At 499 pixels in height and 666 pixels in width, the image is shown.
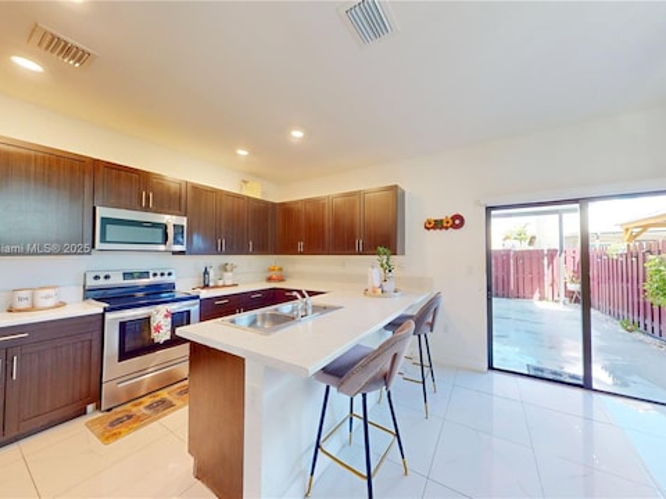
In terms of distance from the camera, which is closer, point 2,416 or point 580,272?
point 2,416

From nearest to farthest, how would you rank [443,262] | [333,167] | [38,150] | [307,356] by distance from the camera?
[307,356]
[38,150]
[443,262]
[333,167]

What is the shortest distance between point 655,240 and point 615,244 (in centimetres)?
28

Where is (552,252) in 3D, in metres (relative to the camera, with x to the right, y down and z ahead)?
(2.47, 0.04, 2.76)

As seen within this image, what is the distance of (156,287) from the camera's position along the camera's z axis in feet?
10.6

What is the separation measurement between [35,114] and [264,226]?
7.87 ft

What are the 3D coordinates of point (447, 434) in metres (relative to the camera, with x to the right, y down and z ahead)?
(0.88, 1.40, 1.95)

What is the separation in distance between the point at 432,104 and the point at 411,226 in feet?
5.03

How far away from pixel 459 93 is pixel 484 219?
1.44 metres

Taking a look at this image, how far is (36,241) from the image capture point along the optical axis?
7.74ft

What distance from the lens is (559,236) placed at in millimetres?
2681

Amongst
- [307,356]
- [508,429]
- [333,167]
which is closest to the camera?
[307,356]

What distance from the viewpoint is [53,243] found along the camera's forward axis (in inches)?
96.3

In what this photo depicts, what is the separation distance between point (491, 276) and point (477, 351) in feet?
2.88

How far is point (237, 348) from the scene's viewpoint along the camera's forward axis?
1335mm

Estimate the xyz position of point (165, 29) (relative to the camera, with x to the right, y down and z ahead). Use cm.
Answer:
(-95, -128, 166)

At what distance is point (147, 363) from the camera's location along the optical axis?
2.62 metres

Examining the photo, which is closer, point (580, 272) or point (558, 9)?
point (558, 9)

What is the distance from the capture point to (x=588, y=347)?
2434 millimetres

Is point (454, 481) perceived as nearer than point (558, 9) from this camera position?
No

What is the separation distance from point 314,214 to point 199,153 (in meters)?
1.62

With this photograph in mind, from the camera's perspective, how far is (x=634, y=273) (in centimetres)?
229

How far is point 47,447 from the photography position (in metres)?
2.07
